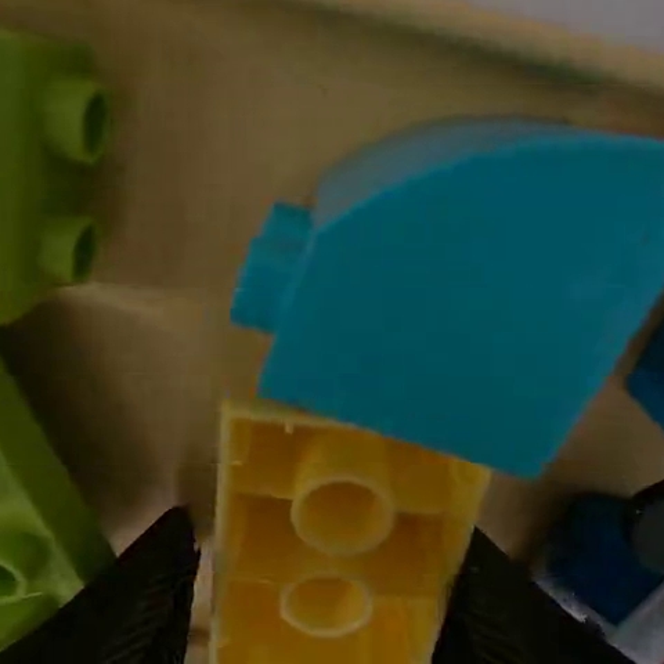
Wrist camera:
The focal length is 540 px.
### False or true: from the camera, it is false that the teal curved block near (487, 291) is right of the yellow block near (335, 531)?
False

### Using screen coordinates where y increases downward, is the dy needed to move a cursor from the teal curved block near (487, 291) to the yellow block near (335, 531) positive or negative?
Positive

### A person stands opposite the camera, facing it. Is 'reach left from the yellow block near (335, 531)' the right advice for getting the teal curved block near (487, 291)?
Yes

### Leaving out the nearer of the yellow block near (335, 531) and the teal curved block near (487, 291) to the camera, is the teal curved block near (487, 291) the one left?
No

